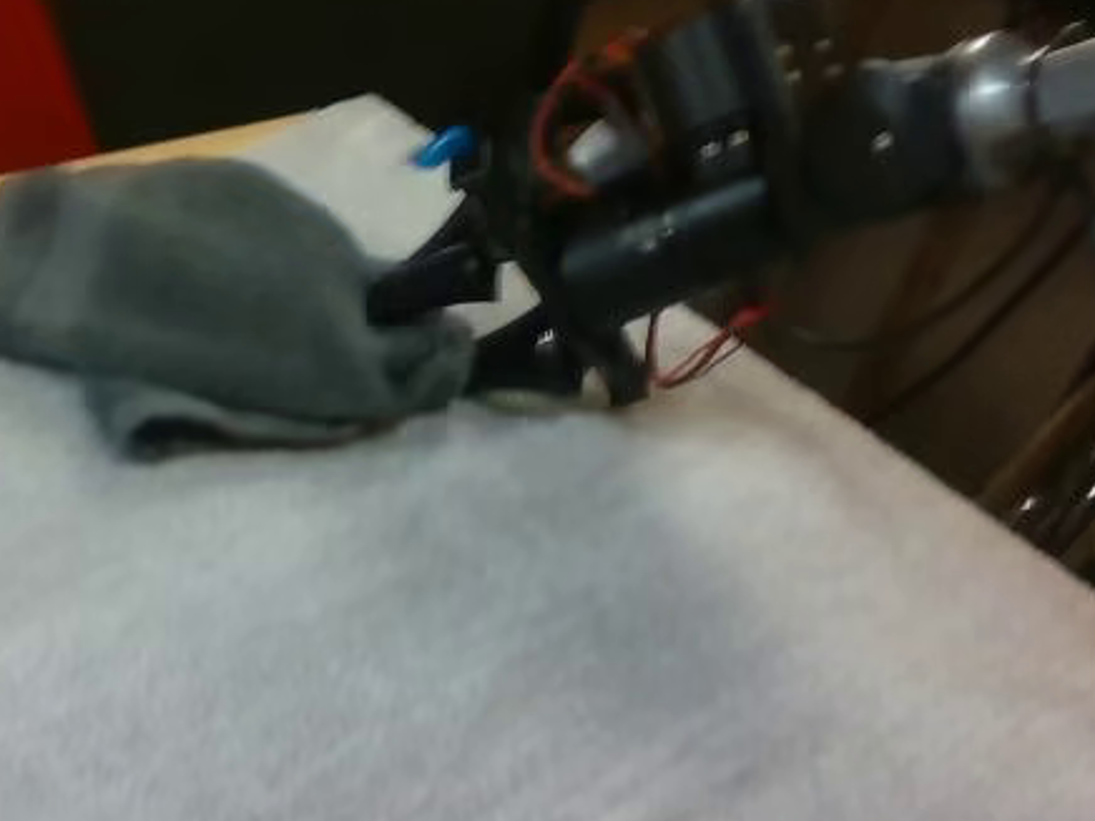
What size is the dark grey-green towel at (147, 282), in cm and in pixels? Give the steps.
Actual size ≈ 19.8 cm
Edge pixels: (0, 191), (377, 425)
Apparent size = √((377 − 0)² + (425 − 191)²) = 444 px
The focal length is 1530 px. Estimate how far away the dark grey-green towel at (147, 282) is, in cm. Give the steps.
Depth = focal length × actual size / apparent size = 1530 × 19.8 / 444 = 68.2 cm
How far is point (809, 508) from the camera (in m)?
0.696
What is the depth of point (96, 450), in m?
0.653
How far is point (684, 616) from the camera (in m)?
0.632
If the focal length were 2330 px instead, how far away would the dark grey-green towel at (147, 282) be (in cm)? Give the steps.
Depth = focal length × actual size / apparent size = 2330 × 19.8 / 444 = 103.9 cm
